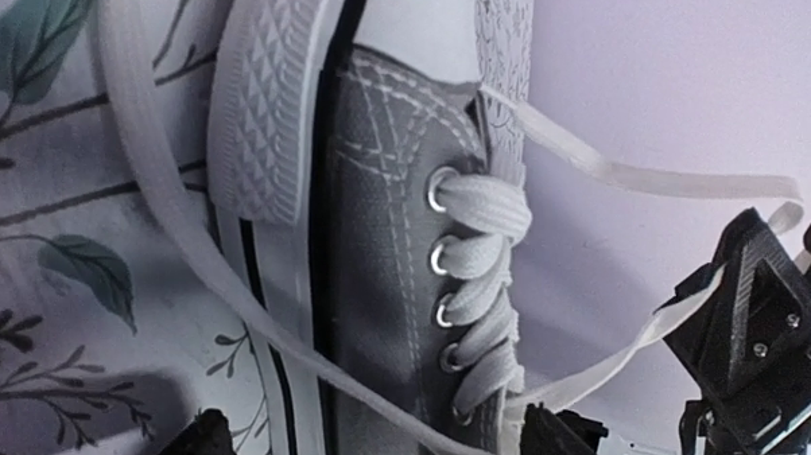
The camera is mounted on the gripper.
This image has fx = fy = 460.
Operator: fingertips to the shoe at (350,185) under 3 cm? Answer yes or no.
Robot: no
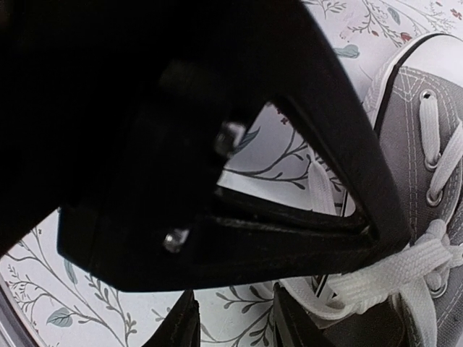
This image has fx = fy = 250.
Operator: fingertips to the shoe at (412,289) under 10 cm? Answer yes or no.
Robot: yes
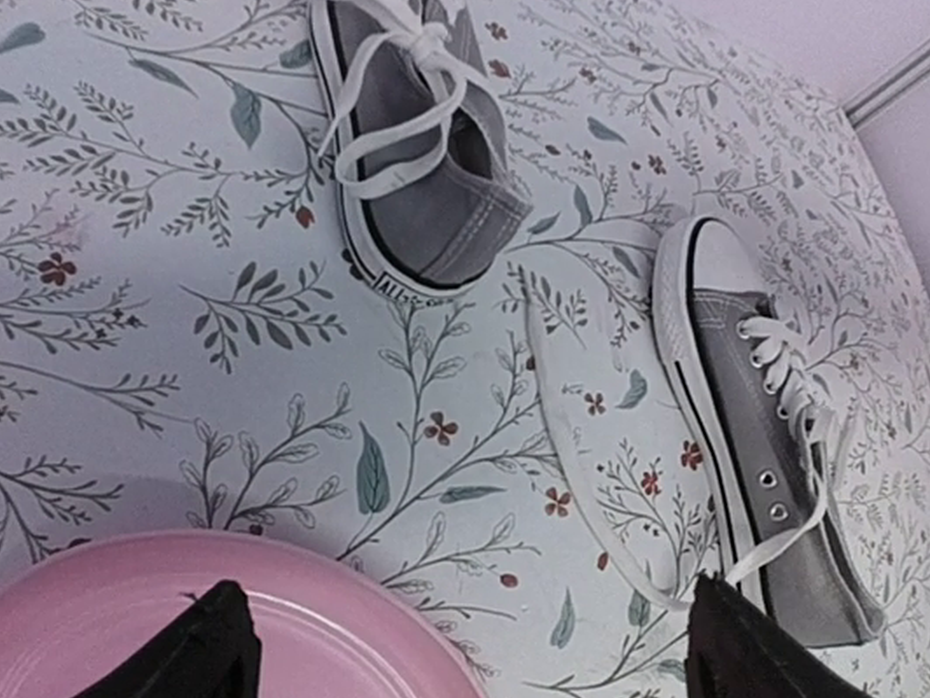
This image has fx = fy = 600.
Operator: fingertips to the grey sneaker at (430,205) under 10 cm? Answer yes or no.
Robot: no
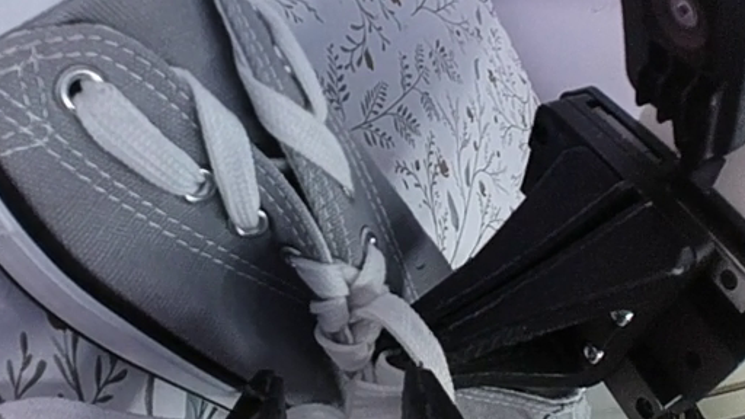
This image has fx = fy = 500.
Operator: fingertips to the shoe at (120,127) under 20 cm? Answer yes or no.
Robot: yes
